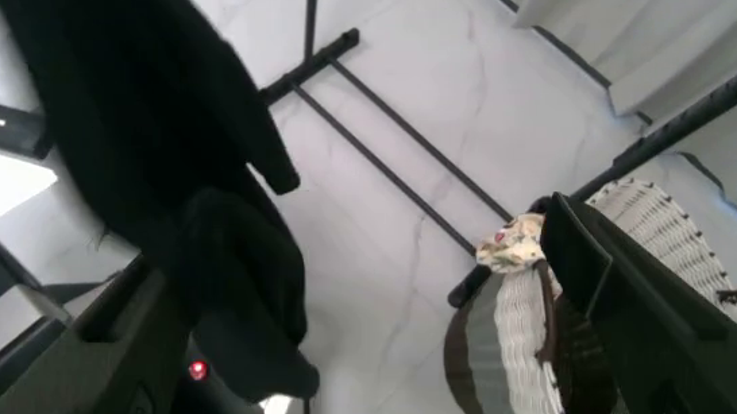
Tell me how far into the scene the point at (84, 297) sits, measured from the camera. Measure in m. 0.690 metres.
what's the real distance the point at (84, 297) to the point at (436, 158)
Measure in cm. 87.1 centimetres.
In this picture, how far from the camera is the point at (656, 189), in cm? 73.6 centimetres.
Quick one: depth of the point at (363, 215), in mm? 1107 millimetres.
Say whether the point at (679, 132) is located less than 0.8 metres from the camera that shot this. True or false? True.
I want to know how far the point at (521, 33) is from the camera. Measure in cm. 144.2 centimetres.
